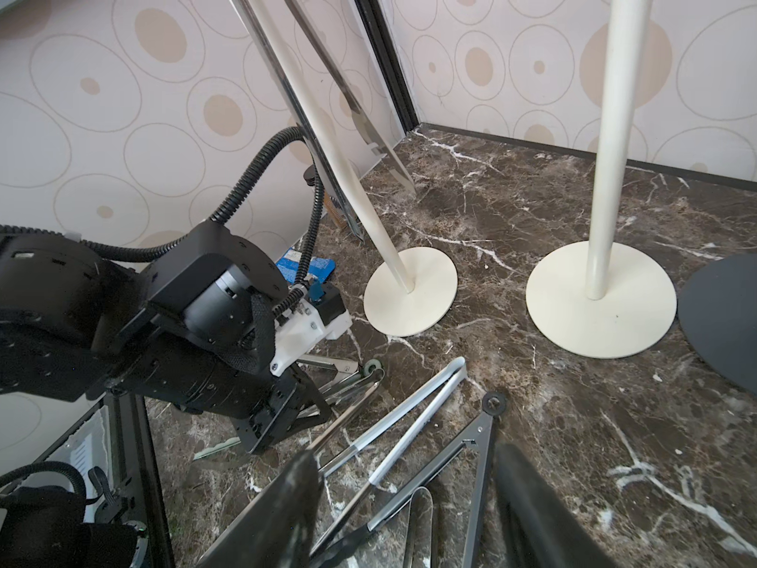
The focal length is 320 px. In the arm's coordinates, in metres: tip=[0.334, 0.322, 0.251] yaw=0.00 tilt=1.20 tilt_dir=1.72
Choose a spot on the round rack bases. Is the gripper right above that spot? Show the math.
Round rack bases: at (410, 290)
Spot straight below the gripper: (507, 533)
Error right in the picture: about -0.078 m
Error up in the picture: about 0.253 m
Picture right, in the arm's axes = (cos(yaw), sin(yaw)) = (cos(0.00), sin(0.00)) = (1.000, 0.000)
Picture up, in the arm's axes = (-sin(yaw), cos(yaw)) = (0.000, 1.000)
Move = error right * picture right + error up * picture up = -0.078 * (1.000, 0.000) + 0.253 * (0.000, 1.000) = (-0.078, 0.253) m
New position = tip + move = (0.334, 0.322) + (-0.078, 0.253) = (0.256, 0.575) m
Distance to move = sqrt((-0.078)^2 + 0.253^2) = 0.265 m
Lined up (within 0.02 m)? 0.265 >= 0.02, so no
